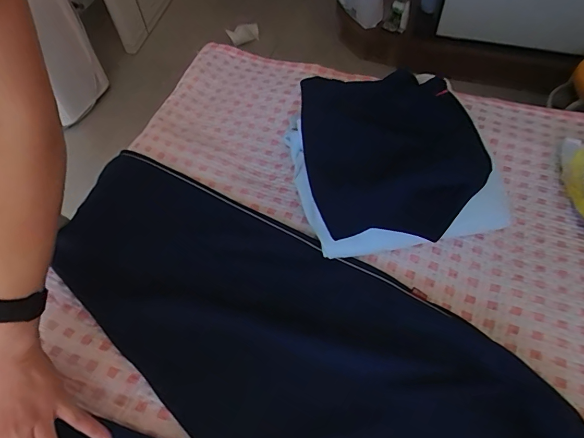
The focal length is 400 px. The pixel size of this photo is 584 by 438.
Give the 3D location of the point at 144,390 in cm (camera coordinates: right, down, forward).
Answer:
(-16.6, 19.2, 45.2)

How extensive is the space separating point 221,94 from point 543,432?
678mm

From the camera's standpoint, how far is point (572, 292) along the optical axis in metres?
0.508

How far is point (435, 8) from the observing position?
1.563m

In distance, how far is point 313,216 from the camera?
20.60 inches

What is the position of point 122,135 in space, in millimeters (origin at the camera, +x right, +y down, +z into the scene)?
(-776, -380, 1844)

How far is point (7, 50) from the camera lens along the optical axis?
266 mm

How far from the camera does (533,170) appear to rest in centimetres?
62.7

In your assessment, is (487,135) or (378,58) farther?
(378,58)

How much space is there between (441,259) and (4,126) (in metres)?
0.492

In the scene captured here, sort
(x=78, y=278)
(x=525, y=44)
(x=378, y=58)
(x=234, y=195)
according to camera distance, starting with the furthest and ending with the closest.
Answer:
1. (x=378, y=58)
2. (x=525, y=44)
3. (x=234, y=195)
4. (x=78, y=278)

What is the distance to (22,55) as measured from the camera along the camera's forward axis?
273 mm

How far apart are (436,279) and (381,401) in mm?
178

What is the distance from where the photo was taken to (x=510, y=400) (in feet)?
1.327

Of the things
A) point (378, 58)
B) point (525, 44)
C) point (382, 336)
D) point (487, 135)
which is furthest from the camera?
point (378, 58)

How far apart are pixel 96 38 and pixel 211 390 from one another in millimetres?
1655

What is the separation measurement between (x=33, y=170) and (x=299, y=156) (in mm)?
360

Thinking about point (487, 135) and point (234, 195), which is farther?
point (487, 135)

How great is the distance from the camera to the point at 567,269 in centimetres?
52.7

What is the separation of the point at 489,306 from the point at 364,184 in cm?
21.7

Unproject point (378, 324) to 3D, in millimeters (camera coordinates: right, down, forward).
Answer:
(99, 121, 461)

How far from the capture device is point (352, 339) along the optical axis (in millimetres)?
459

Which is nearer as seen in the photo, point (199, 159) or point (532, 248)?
point (532, 248)
